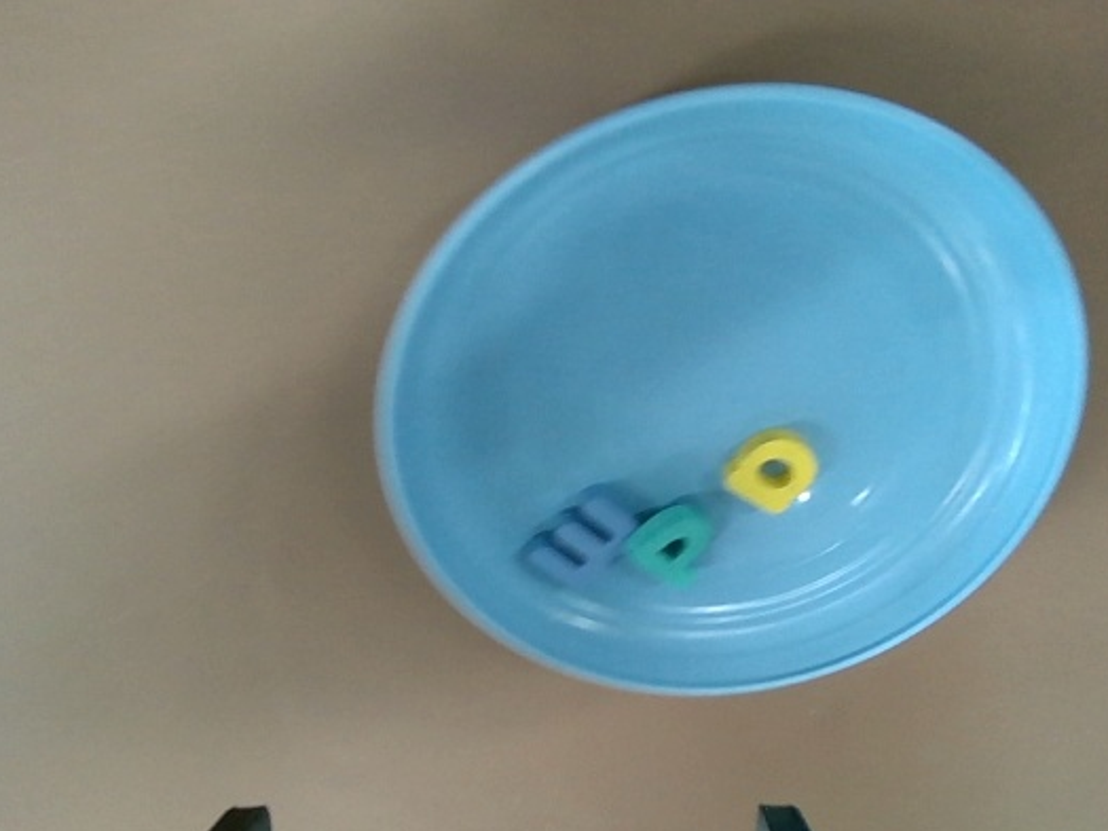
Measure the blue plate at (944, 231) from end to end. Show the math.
True span ≈ 19.1 cm
Opposite edges: (377, 390), (1085, 390)
Span in the image = 1085 - 377 = 708 px
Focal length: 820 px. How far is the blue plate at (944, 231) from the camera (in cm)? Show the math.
Depth = focal length * true span / span in the image = 820 * 19.1 / 708 = 22.1 cm
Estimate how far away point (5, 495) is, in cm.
27.9
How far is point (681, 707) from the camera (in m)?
0.334
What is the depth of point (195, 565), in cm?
29.5
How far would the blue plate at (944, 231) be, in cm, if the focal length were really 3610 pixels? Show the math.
Depth = focal length * true span / span in the image = 3610 * 19.1 / 708 = 97.4 cm
